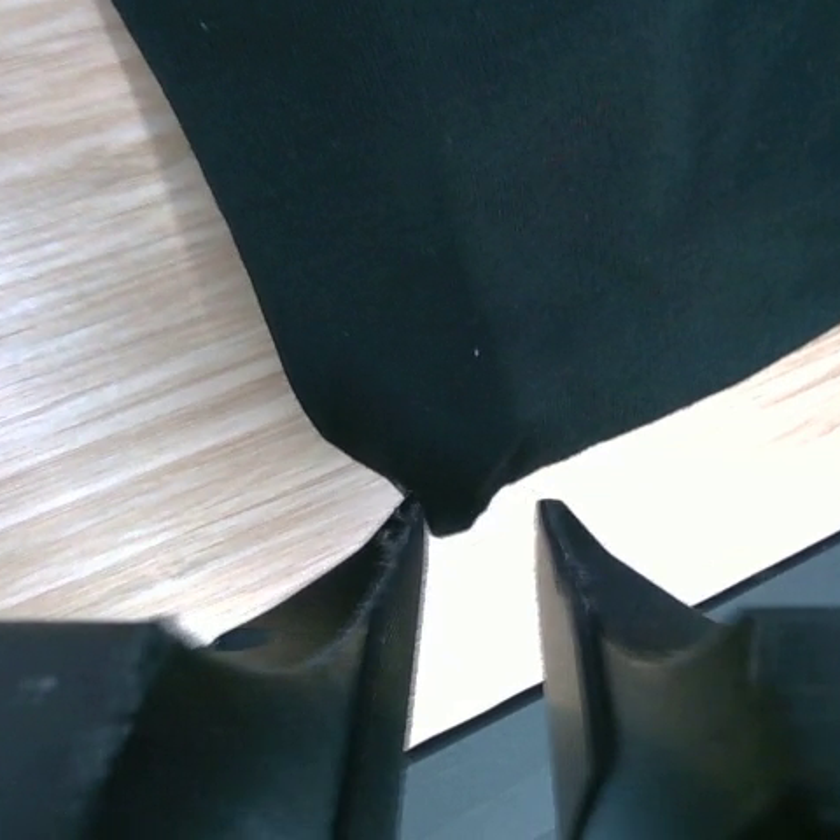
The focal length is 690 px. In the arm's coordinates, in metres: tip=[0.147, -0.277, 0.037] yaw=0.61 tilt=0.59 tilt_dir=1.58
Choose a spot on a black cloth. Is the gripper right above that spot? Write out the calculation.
Black cloth: pixel (527, 223)
Where the gripper would land: (458, 472)
Gap right in the image ≈ 0.016 m
Gap up in the image ≈ 0.057 m
Image right, in the arm's axes = (cos(yaw), sin(yaw)) = (cos(0.61), sin(0.61)) = (0.820, 0.573)
Image up, in the arm's axes = (-sin(yaw), cos(yaw)) = (-0.573, 0.820)
Move = gap right × image right + gap up × image up = 0.016 × (0.820, 0.573) + 0.057 × (-0.573, 0.820) = (-0.020, 0.056) m
Target = tip + move = (0.147, -0.277) + (-0.020, 0.056) = (0.127, -0.221) m
Distance to move = √((-0.020)² + 0.056²) = 0.059 m
Lined up (within 0.02 m)? 0.059 ≥ 0.02, so no
